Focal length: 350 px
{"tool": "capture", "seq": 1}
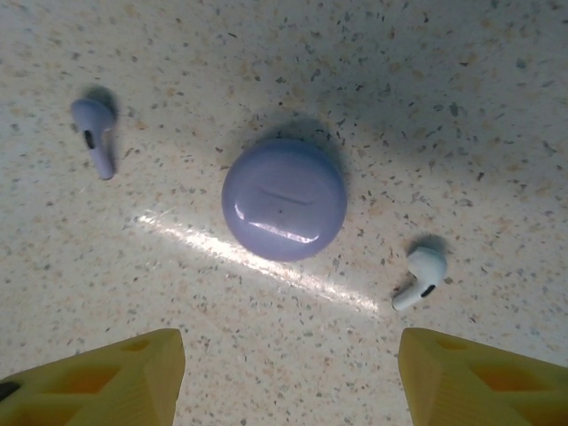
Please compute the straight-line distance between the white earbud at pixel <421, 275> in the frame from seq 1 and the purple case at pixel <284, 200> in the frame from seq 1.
6.7cm.
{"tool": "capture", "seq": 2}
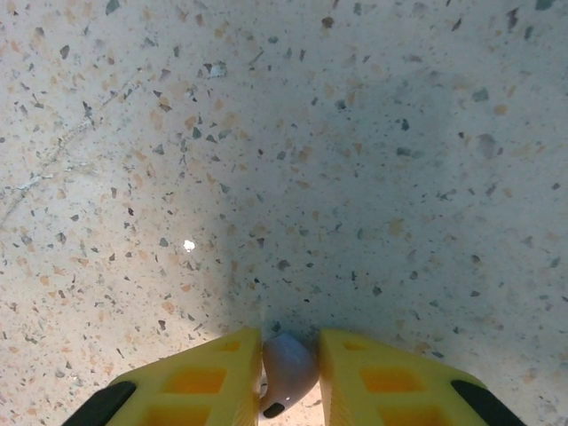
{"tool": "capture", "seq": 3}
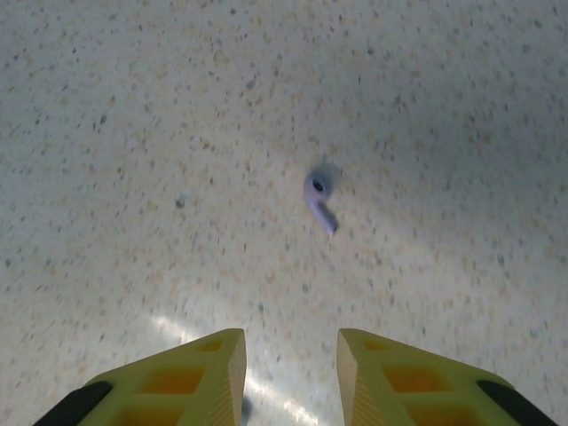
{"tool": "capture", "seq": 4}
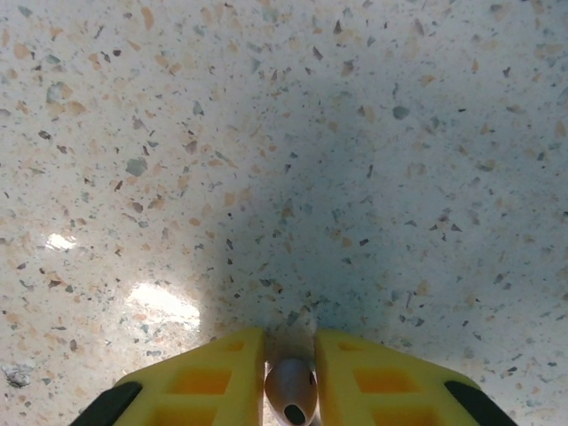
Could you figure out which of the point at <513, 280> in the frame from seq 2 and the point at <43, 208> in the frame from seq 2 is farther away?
The point at <43, 208> in the frame from seq 2.
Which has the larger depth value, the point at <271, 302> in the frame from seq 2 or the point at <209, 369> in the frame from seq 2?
The point at <271, 302> in the frame from seq 2.
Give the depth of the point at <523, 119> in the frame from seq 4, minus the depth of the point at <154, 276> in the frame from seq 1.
-9.1cm.
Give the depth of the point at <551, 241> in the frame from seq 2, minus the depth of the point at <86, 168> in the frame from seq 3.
-12.2cm.
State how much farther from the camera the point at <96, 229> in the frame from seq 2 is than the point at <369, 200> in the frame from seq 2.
2.2cm.
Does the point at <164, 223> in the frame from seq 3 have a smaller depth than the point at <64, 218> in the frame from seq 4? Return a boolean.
False
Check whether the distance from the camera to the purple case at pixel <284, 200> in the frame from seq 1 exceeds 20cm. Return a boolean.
False
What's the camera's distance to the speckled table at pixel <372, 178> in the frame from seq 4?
8.2cm.
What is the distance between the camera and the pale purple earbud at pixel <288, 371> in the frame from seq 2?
8.5cm.
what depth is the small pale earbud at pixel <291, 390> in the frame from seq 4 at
8.9cm.
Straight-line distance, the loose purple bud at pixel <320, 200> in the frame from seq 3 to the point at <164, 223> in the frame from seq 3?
8.7cm.
